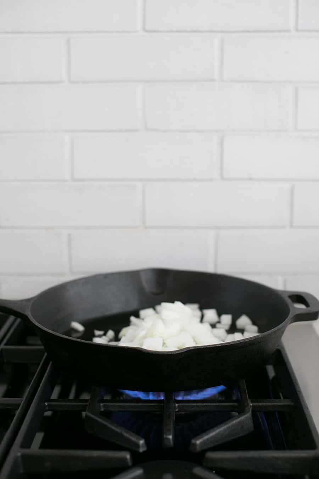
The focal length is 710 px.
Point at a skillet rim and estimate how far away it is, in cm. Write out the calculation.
Pixel: (177, 351)
Edges: (27, 311), (290, 319)
Span in pixels = √((290 − 27)² + (319 − 311)²) = 263 px
Real span ≈ 29.2 cm
Distance = focal length × real span ÷ span in pixels = 710 × 29.2 ÷ 263 = 78.8 cm
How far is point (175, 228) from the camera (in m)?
1.080
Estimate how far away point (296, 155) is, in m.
1.045
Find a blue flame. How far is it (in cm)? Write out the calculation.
Pixel: (177, 394)
Edges: (121, 391), (225, 388)
Span in pixels = √((225 − 121)² + (391 − 388)²) = 104 px
Real span ≈ 12.6 cm
Distance = focal length × real span ÷ span in pixels = 710 × 12.6 ÷ 104 = 86.0 cm
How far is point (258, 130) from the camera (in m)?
1.039
